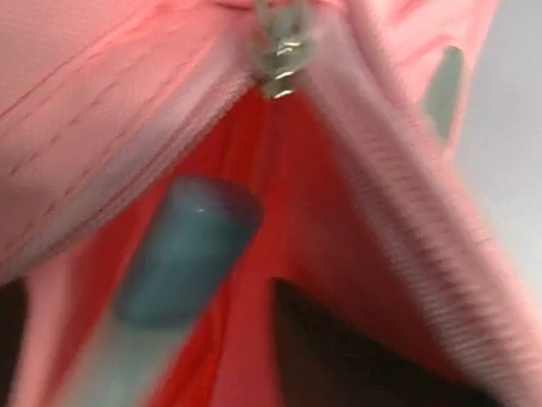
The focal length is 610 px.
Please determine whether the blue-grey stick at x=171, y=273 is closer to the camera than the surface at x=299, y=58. no
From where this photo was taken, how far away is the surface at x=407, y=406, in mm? 75 mm
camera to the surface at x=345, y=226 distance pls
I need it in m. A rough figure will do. 0.11 m
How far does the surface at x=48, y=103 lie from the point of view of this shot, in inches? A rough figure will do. 4 in
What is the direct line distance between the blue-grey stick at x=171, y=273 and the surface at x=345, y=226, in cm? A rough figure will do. 4 cm
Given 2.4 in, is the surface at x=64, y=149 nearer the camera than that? no
